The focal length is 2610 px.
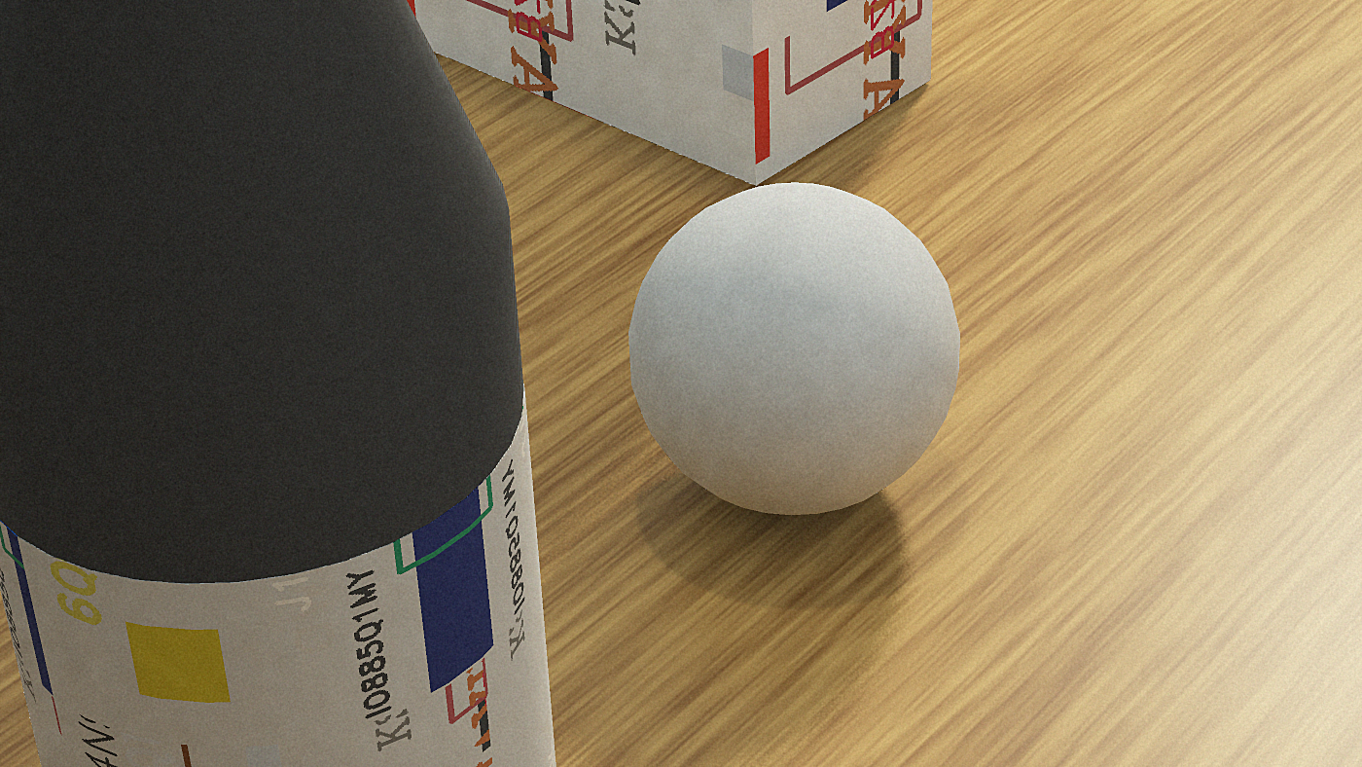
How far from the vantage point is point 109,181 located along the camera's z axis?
0.243 metres

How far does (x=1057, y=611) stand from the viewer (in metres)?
0.432

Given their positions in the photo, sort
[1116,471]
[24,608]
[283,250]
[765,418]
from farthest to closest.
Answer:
[1116,471] → [765,418] → [24,608] → [283,250]

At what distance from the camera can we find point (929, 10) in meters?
0.574

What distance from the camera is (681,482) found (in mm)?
465

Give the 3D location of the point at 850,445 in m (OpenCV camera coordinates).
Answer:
(0.028, 0.010, 0.426)

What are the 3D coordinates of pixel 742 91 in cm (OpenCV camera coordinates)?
(1.3, -6.0, 53.8)

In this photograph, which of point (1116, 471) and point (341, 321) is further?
point (1116, 471)

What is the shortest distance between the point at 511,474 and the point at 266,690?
0.035 metres

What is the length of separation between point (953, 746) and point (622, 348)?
0.126m

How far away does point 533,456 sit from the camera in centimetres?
47.3

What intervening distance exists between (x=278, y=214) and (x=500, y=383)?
1.45 inches

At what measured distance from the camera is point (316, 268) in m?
0.248

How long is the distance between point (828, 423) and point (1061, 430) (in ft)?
0.225

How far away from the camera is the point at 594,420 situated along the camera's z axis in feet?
1.579

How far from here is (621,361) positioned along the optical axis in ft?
1.631

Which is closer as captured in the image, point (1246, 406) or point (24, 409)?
point (24, 409)
